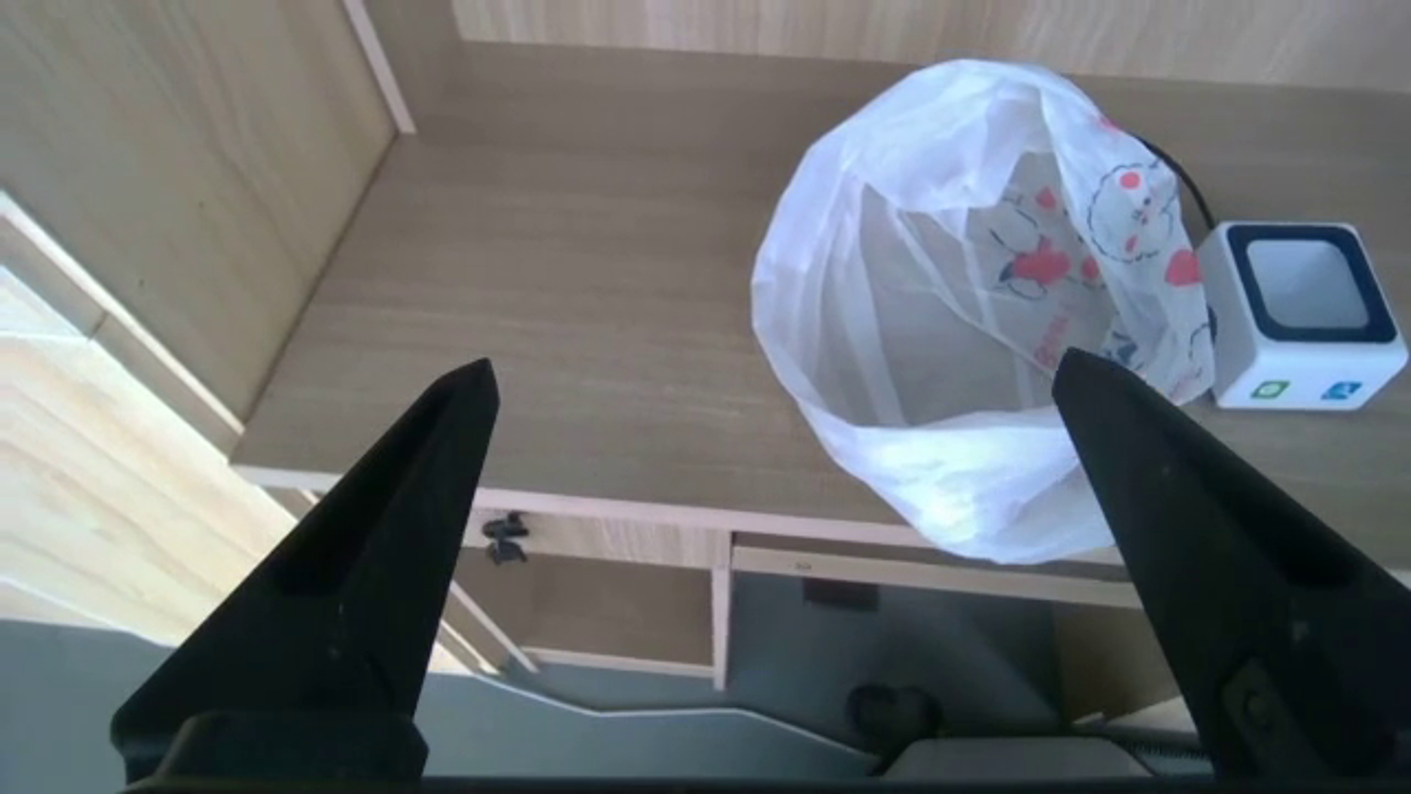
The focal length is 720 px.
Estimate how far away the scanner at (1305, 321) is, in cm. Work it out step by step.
True size ≈ 12.3 cm
Endpoints: (1305, 223), (1305, 409)
Size in the image = 409 - 223 = 186 px
Distance from the camera = focal length * true size / size in the image = 720 * 12.3 / 186 = 47.6 cm
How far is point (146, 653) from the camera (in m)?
1.114
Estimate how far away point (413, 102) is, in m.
0.606
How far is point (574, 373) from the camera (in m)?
0.481
